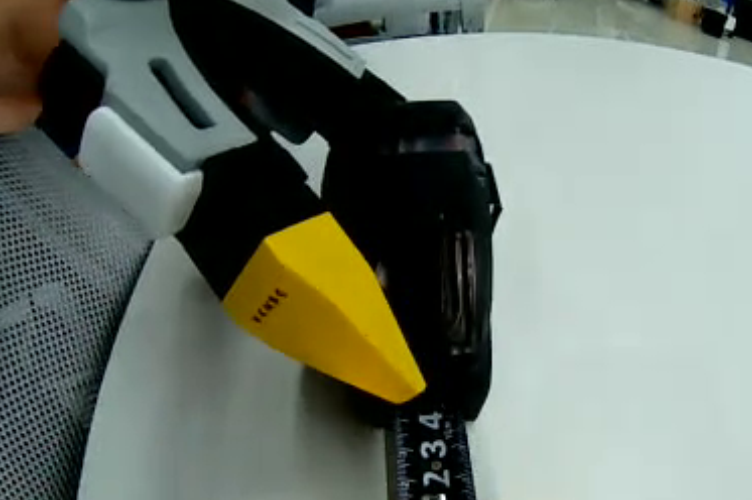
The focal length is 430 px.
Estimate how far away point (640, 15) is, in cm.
277.2
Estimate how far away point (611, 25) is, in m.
2.495
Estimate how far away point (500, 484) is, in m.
0.132
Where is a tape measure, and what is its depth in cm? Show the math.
Position in the image: (428, 454)
Edges: (392, 481), (470, 470)
Size in pixels = sqrt((470 - 392)^2 + (481 - 470)^2) = 79 px
True size: about 2.2 cm
Distance from the camera = focal length * true size / size in pixels = 430 * 2.2 / 79 = 12.0 cm
